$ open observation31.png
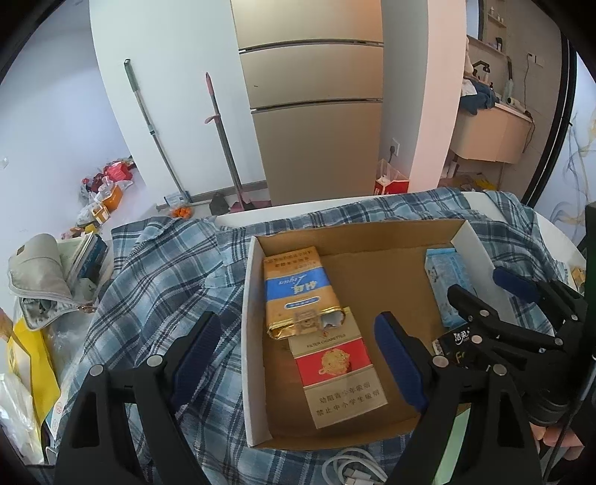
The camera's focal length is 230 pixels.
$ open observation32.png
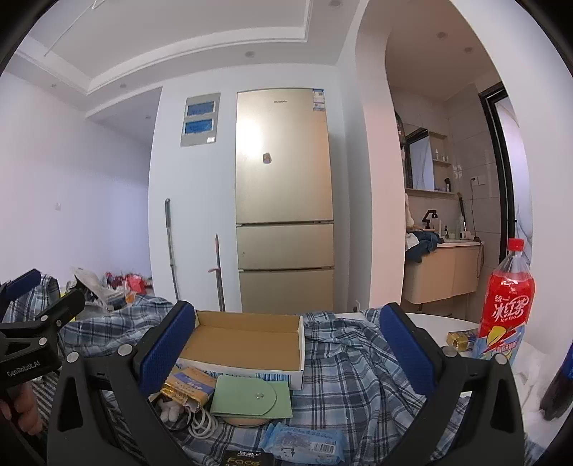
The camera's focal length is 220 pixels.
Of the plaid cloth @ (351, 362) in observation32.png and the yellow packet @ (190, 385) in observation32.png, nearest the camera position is the yellow packet.
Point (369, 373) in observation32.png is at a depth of 26.8 centimeters.
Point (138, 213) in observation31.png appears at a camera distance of 164.7 centimeters.
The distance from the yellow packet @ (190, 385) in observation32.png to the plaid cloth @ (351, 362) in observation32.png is 25.4 centimeters.
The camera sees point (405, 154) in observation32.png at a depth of 170.3 centimeters.
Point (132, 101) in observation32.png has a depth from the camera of 171.0 centimeters.
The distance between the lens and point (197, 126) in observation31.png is 115.7 centimeters.
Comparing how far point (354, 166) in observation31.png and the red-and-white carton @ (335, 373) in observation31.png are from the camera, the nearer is the red-and-white carton @ (335, 373) in observation31.png.
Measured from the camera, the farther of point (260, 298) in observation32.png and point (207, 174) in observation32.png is point (207, 174) in observation32.png.
